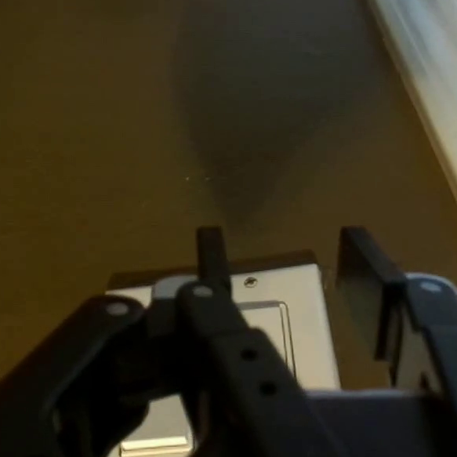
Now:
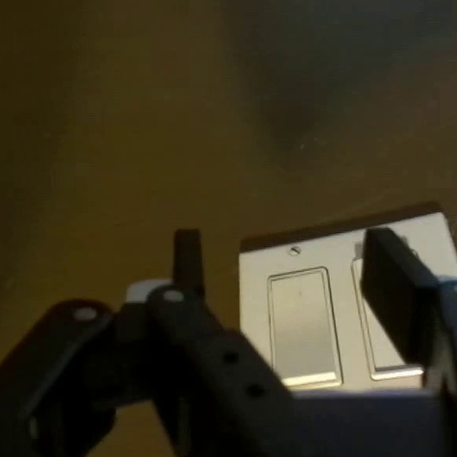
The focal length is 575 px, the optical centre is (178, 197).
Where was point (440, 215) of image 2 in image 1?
[314, 266]
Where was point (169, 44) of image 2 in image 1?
[67, 54]
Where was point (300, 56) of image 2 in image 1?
[197, 84]
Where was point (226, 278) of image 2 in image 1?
hidden
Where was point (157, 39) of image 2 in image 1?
[56, 48]
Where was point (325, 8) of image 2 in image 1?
[228, 37]
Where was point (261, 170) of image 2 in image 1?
[142, 199]
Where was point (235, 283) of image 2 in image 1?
hidden
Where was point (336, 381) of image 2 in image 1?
[187, 444]
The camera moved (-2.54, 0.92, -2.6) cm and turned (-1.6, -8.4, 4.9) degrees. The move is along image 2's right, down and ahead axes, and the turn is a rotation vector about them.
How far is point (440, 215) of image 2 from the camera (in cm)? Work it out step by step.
Match in image 1: (314, 266)
Lens distortion: small
Corrected for the turn = (314, 266) rotated by (1.6, 8.4, -4.9) degrees = (411, 237)
Disparity in x = 411 - 440 = -29 px
Pixels from centre = 411 - 178 = 233 px
Depth = (focal length * move right - pixels from centre * move ahead) / disparity = (575 * (-2.54) - 233 * (-2.6)) / (-29) = (-1460.5 - (-605.8)) / (-29) = -854.7 / (-29) = 29.5 cm
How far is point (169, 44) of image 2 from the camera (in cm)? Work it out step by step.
Match in image 1: (67, 54)
Lens distortion: small
Corrected for the turn = (67, 54) rotated by (1.6, 8.4, -4.9) degrees = (140, 46)
Disparity in x = 140 - 169 = -29 px
Pixels from centre = 140 - 178 = -38 px
Depth = (focal length * move right - pixels from centre * move ahead) / disparity = (575 * (-2.54) - (-38) * (-2.6)) / (-29) = (-1460.5 - 98.8) / (-29) = -1559.3 / (-29) = 53.8 cm
